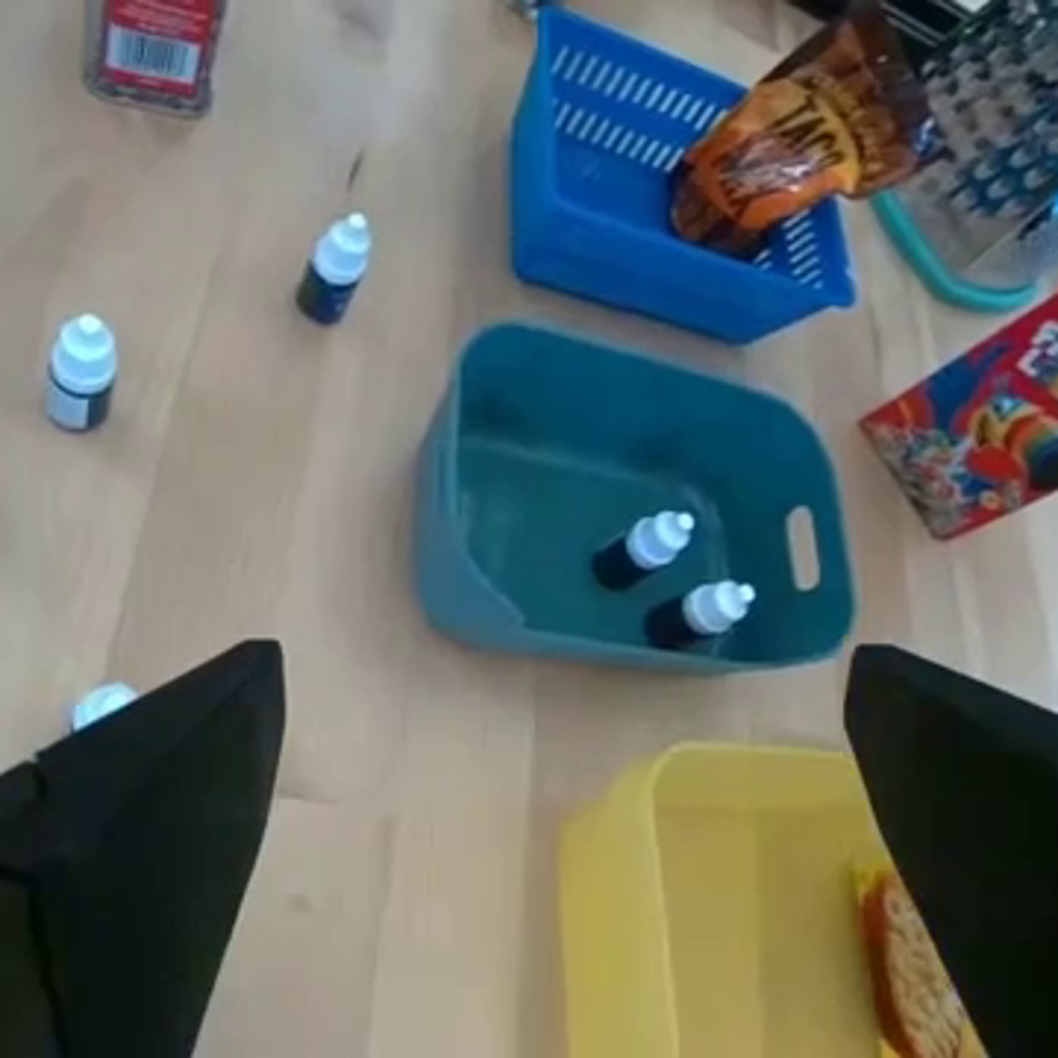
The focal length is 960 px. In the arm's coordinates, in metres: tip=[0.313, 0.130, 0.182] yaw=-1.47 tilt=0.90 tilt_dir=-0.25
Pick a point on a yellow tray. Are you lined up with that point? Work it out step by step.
Yellow tray: at (715, 971)
Going straight down, the gripper lands at: (248, 874)
Gap right in the image: about 0.161 m
Gap up in the image: about -0.024 m
Image right, in the arm's axes = (cos(yaw), sin(yaw)) = (cos(-1.47), sin(-1.47)) = (0.101, -0.995)
Image up, in the arm's axes = (-sin(yaw), cos(yaw)) = (0.995, 0.101)
Move = gap right * image right + gap up * image up = 0.161 * (0.101, -0.995) + (-0.024) * (0.995, 0.101) = (-0.008, -0.163) m
Target = tip + move = (0.313, 0.130) + (-0.008, -0.163) = (0.305, -0.033) m
Length of the move = sqrt((-0.008)^2 + (-0.163)^2) = 0.163 m
Lined up (within 0.02 m)? 0.163 >= 0.02, so no
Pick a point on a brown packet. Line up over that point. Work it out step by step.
Brown packet: at (827, 133)
Going straight down, the gripper lands at: (248, 874)
Gap right in the image: about 0.198 m
Gap up in the image: about 0.300 m
Image right, in the arm's axes = (cos(yaw), sin(yaw)) = (cos(-1.47), sin(-1.47)) = (0.101, -0.995)
Image up, in the arm's axes = (-sin(yaw), cos(yaw)) = (0.995, 0.101)
Move = gap right * image right + gap up * image up = 0.198 * (0.101, -0.995) + 0.300 * (0.995, 0.101) = (0.318, -0.167) m
Target = tip + move = (0.313, 0.130) + (0.318, -0.167) = (0.631, -0.037) m
Length of the move = sqrt(0.318^2 + (-0.167)^2) = 0.359 m
Already lined up (within 0.02 m)? 0.359 >= 0.02, so no
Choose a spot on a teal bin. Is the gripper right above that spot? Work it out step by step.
Teal bin: at (586, 436)
Going straight down, the gripper lands at: (248, 874)
Gap right in the image: about 0.110 m
Gap up in the image: about 0.165 m
Image right, in the arm's axes = (cos(yaw), sin(yaw)) = (cos(-1.47), sin(-1.47)) = (0.101, -0.995)
Image up, in the arm's axes = (-sin(yaw), cos(yaw)) = (0.995, 0.101)
Move = gap right * image right + gap up * image up = 0.110 * (0.101, -0.995) + 0.165 * (0.995, 0.101) = (0.175, -0.093) m
Target = tip + move = (0.313, 0.130) + (0.175, -0.093) = (0.488, 0.037) m
Length of the move = sqrt(0.175^2 + (-0.093)^2) = 0.198 m
Lined up (within 0.02 m)? 0.198 >= 0.02, so no
